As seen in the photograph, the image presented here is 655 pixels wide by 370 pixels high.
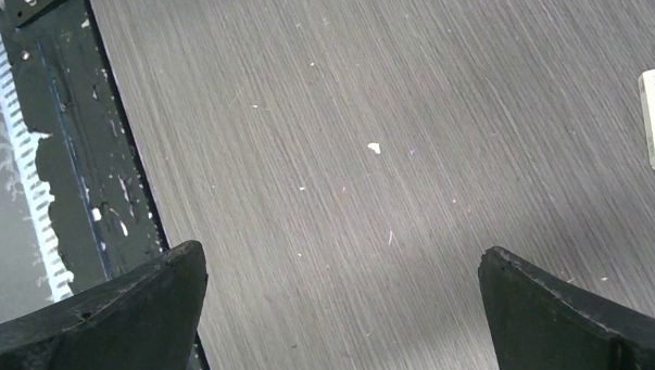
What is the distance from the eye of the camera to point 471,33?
32.0 centimetres

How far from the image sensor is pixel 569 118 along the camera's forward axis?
293mm

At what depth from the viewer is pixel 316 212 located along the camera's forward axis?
35.0 centimetres

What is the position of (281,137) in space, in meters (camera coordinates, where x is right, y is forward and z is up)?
(-0.035, 0.366, 0.037)

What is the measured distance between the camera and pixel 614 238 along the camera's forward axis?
0.910 ft

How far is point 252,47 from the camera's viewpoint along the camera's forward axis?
38.3 cm

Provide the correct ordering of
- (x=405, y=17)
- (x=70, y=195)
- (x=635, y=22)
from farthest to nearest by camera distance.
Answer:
(x=70, y=195), (x=405, y=17), (x=635, y=22)

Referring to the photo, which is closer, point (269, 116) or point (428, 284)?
point (428, 284)

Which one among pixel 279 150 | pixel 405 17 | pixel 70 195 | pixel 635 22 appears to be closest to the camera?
pixel 635 22

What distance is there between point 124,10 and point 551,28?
35.9 cm

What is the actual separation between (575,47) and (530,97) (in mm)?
41

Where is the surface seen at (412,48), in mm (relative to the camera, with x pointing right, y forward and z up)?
(61, 335, 97)

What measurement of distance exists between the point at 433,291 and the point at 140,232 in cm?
25.1

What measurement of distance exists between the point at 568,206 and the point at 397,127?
0.12 metres

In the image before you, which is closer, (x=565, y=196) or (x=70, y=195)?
(x=565, y=196)

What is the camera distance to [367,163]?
339mm

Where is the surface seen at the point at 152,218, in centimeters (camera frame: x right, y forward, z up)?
(-14.7, 40.3, -2.9)

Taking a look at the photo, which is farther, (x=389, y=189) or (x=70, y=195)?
(x=70, y=195)

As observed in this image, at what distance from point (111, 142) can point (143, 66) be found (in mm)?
73

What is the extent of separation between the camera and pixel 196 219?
38.8 cm

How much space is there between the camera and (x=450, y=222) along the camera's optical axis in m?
0.31

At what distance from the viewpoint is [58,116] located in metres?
0.45

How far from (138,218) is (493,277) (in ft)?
1.13
